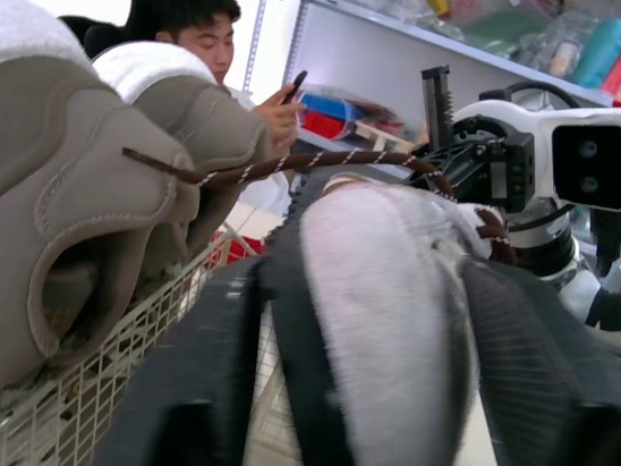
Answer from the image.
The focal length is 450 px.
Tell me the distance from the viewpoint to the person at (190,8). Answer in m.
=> The person at (190,8) sits about 0.952 m away.
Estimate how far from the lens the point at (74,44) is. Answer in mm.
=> I'd estimate 166 mm.
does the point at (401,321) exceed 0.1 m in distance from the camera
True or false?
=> false
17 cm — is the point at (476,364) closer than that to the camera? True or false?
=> true
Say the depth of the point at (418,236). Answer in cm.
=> Roughly 8.6 cm.
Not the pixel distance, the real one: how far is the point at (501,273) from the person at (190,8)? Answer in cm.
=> Somewhere around 103.9 cm.
